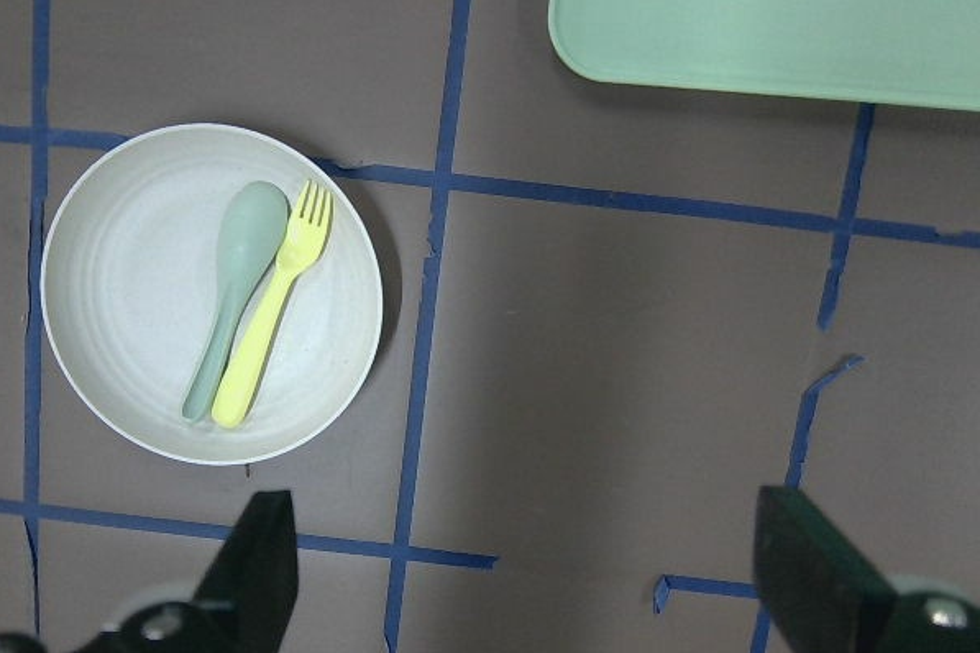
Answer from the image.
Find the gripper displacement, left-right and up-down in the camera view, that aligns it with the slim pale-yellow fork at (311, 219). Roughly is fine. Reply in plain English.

11cm left and 4cm up, then it's aligned.

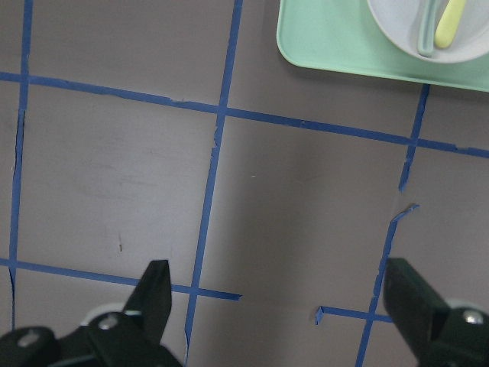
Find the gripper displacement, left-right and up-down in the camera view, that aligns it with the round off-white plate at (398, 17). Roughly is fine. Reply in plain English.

15cm right and 17cm up, then it's aligned.

